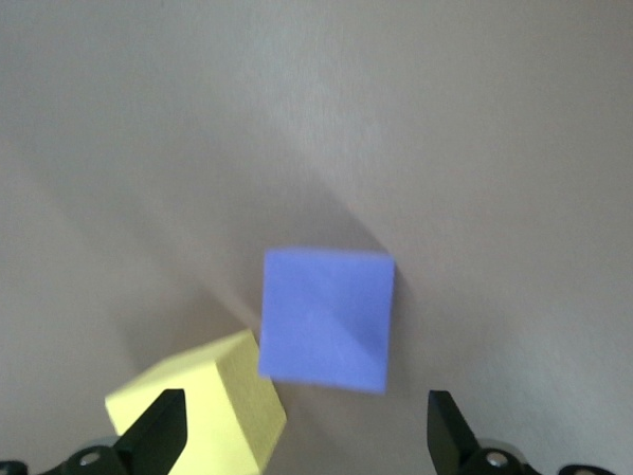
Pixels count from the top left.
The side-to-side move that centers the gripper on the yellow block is 3.7 cm to the left.
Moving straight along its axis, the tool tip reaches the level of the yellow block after 3.0 cm.
